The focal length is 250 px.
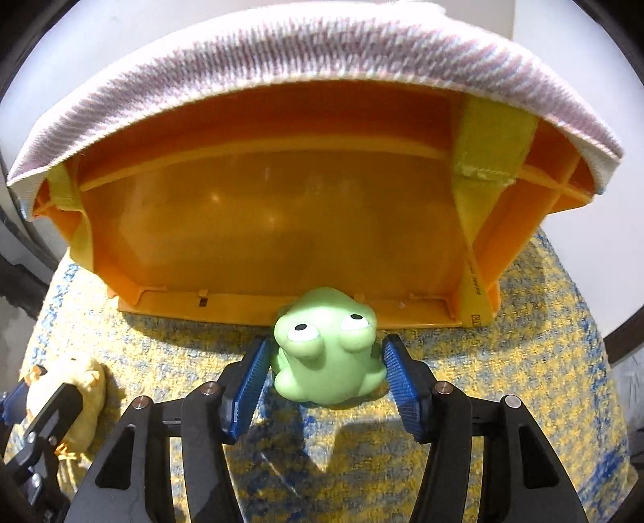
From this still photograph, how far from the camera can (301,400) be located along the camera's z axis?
9.6cm

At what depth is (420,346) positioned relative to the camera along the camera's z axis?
0.130 meters

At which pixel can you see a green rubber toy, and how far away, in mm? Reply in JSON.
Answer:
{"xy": [326, 362], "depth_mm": 87}

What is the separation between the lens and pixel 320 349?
8.3 cm

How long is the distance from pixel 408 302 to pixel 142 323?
0.585 feet

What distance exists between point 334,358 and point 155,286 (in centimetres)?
13.2

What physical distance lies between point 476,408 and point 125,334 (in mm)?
207

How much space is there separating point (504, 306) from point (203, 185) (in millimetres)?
194

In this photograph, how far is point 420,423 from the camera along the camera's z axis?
0.197 ft

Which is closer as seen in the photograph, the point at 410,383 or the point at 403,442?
the point at 410,383

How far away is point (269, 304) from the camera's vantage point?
0.138 m

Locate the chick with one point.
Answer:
(86, 386)

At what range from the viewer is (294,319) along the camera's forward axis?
93 mm

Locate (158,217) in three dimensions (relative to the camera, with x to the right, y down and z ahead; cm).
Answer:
(-7.7, -2.4, 9.4)

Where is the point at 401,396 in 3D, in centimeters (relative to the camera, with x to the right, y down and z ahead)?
(2.8, 4.7, 8.0)

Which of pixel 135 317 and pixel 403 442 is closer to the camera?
pixel 403 442

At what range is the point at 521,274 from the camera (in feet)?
0.520

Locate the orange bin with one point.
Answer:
[262,225]

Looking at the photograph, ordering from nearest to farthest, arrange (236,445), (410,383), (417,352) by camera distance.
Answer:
(410,383)
(236,445)
(417,352)

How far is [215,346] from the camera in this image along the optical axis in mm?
131
